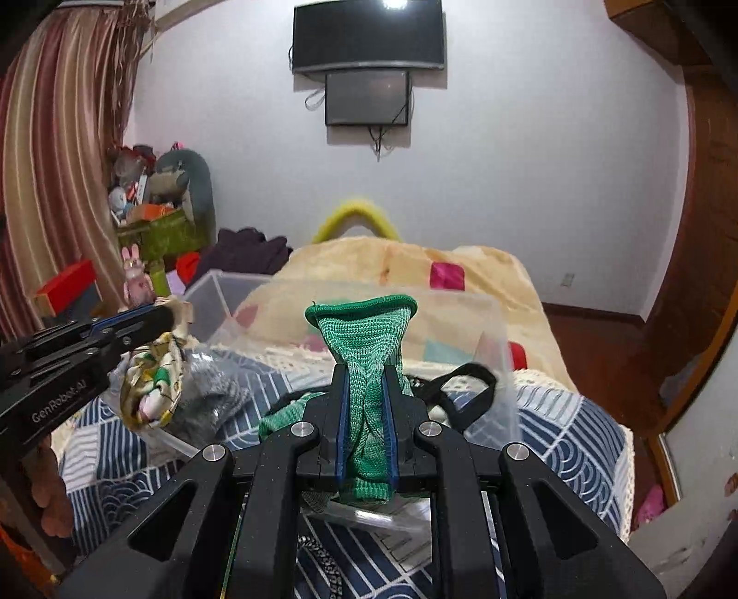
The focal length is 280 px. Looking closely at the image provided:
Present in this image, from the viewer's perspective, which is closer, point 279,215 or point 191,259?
point 191,259

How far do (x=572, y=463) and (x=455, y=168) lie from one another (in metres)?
1.38

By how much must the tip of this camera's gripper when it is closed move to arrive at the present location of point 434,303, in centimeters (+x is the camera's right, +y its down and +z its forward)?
(5.3, -3.9, 7.8)

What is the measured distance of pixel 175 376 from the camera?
130 mm

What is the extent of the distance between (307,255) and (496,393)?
67.7 cm

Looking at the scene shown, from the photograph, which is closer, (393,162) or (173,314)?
(173,314)

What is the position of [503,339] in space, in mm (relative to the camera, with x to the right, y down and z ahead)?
(88, 20, 159)

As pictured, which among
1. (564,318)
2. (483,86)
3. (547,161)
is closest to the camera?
(483,86)

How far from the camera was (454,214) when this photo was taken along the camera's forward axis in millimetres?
1355

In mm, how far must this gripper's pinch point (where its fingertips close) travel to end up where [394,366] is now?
20

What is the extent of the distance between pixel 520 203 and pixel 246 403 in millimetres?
1509

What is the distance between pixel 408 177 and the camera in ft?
4.26

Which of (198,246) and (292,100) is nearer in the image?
(292,100)

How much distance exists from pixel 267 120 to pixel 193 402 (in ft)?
5.06

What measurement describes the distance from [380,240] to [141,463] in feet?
2.26

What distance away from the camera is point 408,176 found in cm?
129.3

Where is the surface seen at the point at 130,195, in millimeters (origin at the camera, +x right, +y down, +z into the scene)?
(-1427, -693, 1235)

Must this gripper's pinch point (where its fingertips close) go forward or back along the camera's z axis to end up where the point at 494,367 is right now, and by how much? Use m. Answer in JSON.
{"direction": "forward", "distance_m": 0.027}

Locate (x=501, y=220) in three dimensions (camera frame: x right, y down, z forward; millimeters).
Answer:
(735, -448, 1313)

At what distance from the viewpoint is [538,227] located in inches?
50.32

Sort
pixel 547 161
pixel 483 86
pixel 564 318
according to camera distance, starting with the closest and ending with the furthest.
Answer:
1. pixel 483 86
2. pixel 547 161
3. pixel 564 318

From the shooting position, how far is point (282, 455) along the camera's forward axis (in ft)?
0.22

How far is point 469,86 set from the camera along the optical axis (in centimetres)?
97.6

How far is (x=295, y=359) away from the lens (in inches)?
10.40

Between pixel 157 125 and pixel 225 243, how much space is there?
4.840 feet

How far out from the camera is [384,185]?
1.34 metres

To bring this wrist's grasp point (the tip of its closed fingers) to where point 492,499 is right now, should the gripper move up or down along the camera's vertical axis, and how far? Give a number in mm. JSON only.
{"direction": "down", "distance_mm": 17}
